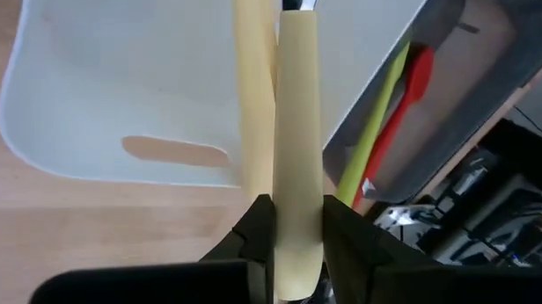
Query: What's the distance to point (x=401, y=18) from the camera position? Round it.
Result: 13 cm
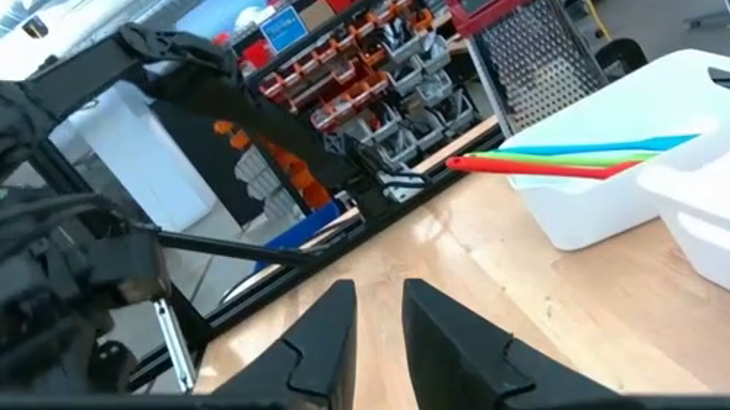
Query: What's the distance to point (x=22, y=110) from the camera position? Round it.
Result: 32 cm
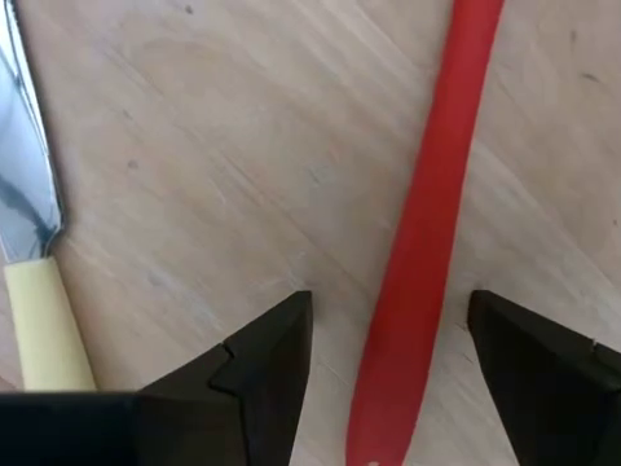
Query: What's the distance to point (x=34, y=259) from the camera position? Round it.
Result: 10 cm
